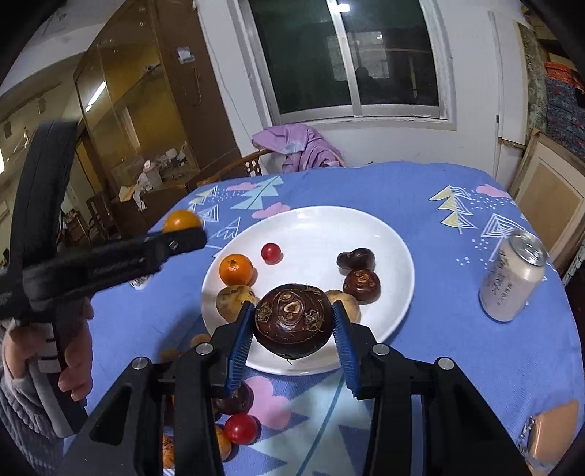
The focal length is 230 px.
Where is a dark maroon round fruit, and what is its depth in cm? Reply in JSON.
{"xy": [293, 319], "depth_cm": 10.6}
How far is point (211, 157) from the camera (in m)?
1.19
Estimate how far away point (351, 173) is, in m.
0.49
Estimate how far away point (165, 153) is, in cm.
140.8
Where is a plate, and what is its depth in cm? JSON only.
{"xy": [311, 235], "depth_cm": 34.2}
